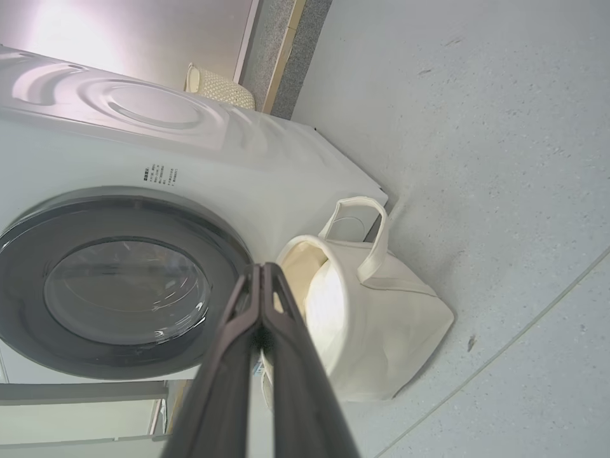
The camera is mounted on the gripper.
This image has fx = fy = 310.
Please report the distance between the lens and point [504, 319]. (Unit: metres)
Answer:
0.466 meters.
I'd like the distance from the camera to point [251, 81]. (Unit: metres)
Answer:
1.155 meters.
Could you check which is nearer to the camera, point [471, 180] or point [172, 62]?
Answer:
Point [471, 180].
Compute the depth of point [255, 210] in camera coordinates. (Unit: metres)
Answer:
0.531 meters.
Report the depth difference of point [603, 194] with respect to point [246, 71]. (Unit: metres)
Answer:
-0.823 meters.
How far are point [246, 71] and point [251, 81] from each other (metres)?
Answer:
0.100 meters.
